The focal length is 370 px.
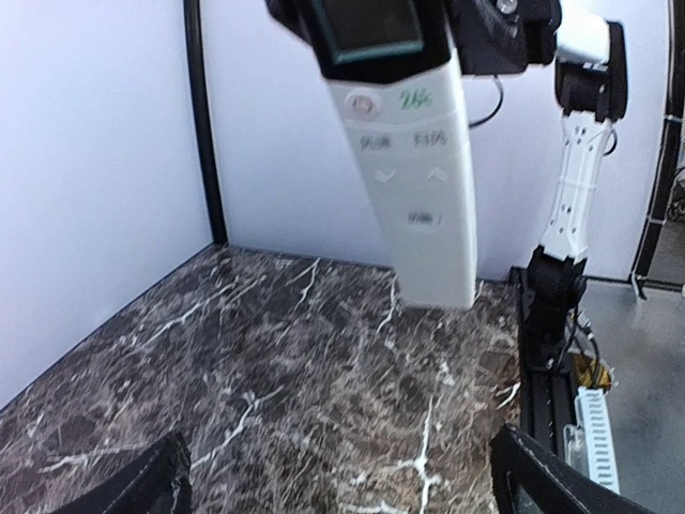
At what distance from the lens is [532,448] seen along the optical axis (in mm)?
73

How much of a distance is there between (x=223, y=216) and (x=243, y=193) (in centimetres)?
10.4

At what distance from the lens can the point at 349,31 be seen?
0.226 feet

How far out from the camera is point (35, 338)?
1.577 feet

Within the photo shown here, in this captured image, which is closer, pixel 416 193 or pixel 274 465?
pixel 416 193

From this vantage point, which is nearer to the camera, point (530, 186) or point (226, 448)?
point (226, 448)

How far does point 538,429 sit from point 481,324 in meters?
0.218

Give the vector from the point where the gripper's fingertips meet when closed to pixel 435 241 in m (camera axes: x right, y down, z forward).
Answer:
(0.030, -0.059, 0.021)

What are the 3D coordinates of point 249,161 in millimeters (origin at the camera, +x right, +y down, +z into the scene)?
(-200, -233, 847)

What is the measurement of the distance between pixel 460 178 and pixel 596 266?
0.745 metres

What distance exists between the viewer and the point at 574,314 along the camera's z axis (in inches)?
18.35

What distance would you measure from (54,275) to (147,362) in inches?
9.41

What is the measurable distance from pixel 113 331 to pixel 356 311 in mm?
446

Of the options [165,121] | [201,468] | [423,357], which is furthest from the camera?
[165,121]

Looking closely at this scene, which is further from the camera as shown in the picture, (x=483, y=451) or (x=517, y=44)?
(x=483, y=451)

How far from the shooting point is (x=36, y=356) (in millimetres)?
481

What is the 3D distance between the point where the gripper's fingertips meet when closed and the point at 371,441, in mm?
333

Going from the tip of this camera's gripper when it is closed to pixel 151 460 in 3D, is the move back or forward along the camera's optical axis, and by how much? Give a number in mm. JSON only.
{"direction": "back", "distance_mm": 20}

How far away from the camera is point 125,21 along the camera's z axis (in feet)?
1.819

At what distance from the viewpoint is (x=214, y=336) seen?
570 millimetres

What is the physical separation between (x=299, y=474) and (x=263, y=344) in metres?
0.237

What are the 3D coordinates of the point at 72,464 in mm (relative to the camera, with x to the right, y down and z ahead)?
(-329, 259, 330)

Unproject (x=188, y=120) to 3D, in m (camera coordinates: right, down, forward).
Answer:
(-0.350, -0.334, 0.801)

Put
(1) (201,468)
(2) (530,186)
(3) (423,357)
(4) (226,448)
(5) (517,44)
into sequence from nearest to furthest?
(5) (517,44) < (1) (201,468) < (4) (226,448) < (3) (423,357) < (2) (530,186)

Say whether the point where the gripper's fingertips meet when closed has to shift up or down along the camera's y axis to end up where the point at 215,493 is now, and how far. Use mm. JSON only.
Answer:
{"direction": "down", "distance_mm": 197}

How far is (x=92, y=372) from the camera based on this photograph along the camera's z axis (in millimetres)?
485

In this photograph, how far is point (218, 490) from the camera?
0.328 meters
